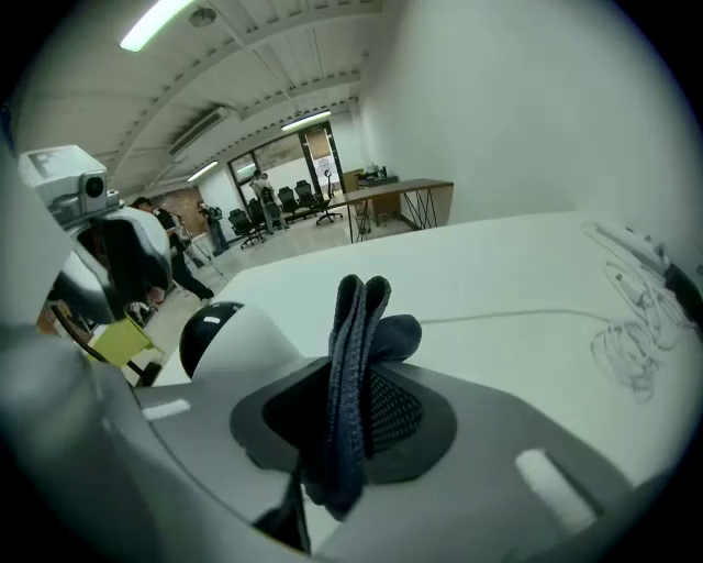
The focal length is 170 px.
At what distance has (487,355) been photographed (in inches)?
4.59

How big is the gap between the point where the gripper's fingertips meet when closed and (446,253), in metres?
0.254

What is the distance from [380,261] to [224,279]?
3226 millimetres

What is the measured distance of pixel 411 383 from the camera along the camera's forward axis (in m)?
0.065

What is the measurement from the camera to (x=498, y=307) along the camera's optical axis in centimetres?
15.0

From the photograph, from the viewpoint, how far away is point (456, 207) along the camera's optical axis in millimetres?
1108

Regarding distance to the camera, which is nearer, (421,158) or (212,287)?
(421,158)

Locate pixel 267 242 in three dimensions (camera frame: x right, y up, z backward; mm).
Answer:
(-1943, 835, -3660)

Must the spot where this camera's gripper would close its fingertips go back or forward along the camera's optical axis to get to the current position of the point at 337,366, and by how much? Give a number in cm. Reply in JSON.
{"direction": "back", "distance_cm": 2.1}

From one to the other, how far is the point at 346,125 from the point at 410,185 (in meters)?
3.777

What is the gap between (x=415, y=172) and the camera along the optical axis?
5.240ft

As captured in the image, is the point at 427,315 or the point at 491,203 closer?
the point at 427,315

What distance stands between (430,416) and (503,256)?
0.288 meters

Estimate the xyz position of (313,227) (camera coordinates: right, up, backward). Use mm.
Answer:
(-821, 1152, -3646)

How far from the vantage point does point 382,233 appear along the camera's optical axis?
2382 mm

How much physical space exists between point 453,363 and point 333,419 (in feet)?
0.364

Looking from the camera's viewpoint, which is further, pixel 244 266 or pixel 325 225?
pixel 325 225

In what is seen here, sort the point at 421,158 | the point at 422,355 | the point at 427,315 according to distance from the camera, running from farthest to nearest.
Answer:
the point at 421,158
the point at 427,315
the point at 422,355

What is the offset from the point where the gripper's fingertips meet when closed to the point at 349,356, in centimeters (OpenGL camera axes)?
(0.7, 0.9, 1.9)

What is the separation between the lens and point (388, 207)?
2614 millimetres

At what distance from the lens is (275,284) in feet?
1.084

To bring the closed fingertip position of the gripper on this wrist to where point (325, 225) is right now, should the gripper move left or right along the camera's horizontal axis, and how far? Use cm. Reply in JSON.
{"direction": "left", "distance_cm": 51.2}

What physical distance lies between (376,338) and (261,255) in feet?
11.274

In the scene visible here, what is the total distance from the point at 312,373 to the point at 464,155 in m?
1.371

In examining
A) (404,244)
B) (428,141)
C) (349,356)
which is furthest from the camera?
(428,141)

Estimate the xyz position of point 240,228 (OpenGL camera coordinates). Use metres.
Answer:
(-3.026, 1.370, -4.016)

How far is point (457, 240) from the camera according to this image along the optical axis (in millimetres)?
291
